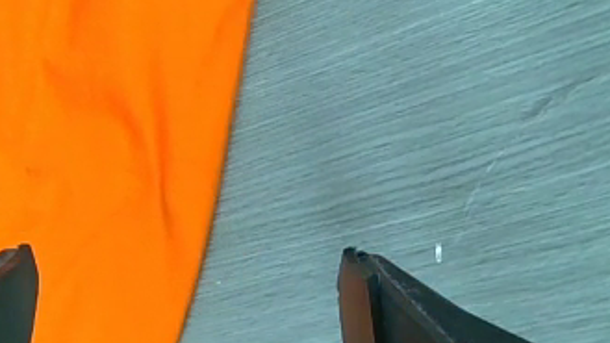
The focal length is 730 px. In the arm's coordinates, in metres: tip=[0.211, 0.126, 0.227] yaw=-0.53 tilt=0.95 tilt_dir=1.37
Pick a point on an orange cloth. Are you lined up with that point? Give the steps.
Orange cloth: pixel (97, 39)
Where the gripper would land, going straight down: (383, 227)
Offset right in the picture ≈ -0.149 m
Offset up in the picture ≈ 0.097 m
Picture right, in the arm's axes = (cos(yaw), sin(yaw)) = (cos(-0.53), sin(-0.53)) = (0.863, -0.506)
Picture up, in the arm's axes = (-sin(yaw), cos(yaw)) = (0.506, 0.863)
Move = offset right × picture right + offset up × picture up = -0.149 × (0.863, -0.506) + 0.097 × (0.506, 0.863) = (-0.080, 0.159) m
New position = tip + move = (0.211, 0.126) + (-0.080, 0.159) = (0.131, 0.285) m
Distance to move = √((-0.080)² + 0.159²) = 0.178 m
Lined up (within 0.02 m)? 0.178 ≥ 0.02, so no
